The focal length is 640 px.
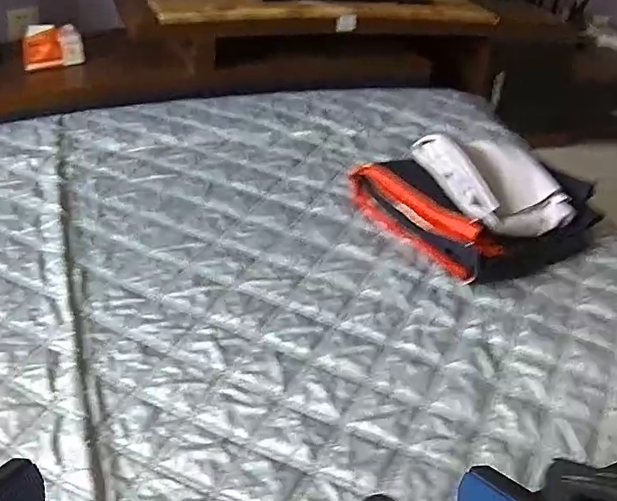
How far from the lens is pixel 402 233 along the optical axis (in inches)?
26.89

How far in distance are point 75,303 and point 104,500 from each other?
0.212 m

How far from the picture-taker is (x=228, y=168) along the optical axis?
0.771 metres

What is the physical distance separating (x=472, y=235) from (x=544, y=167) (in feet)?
0.654

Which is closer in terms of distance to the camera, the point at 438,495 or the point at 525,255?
the point at 438,495

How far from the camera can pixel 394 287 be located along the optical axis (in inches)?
24.51

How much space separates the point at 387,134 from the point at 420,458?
0.529m

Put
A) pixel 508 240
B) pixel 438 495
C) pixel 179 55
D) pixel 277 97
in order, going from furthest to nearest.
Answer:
pixel 179 55 > pixel 277 97 > pixel 508 240 > pixel 438 495

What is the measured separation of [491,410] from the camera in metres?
0.509

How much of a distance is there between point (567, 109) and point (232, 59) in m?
1.009

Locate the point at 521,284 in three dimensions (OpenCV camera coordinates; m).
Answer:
(0.221, 0.032, 0.648)

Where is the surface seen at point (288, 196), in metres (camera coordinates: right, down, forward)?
(-0.022, -0.062, 0.737)

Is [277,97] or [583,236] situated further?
[277,97]

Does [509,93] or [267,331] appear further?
[509,93]

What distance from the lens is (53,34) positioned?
4.304 ft

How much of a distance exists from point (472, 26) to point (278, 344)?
1.213 metres

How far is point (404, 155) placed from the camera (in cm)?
84.4

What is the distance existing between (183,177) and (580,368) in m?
0.481

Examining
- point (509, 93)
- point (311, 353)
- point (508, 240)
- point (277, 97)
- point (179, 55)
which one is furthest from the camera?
point (509, 93)

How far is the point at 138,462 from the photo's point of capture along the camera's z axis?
43.3 cm

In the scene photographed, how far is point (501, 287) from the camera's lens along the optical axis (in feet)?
2.105

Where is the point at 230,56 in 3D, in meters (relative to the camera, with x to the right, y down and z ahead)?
(-0.165, -0.433, 1.387)

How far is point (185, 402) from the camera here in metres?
0.484
